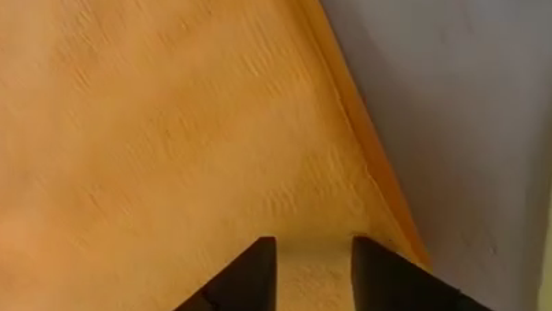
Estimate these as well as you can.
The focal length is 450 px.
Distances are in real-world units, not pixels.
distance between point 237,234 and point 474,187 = 7.1cm.
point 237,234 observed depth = 13.9cm.
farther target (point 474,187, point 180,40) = Point 180,40.
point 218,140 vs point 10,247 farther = Point 10,247.
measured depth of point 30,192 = 16.2cm.
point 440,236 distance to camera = 12.2cm.
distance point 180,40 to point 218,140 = 3.4cm.
